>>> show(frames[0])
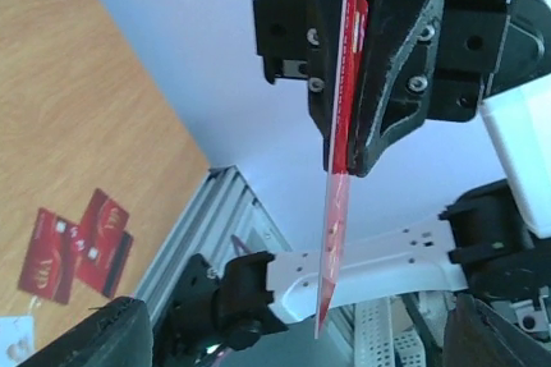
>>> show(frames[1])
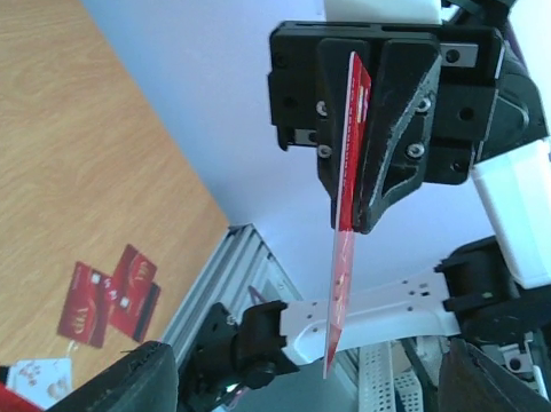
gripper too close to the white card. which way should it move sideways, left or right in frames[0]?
right
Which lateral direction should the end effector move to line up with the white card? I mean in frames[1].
left
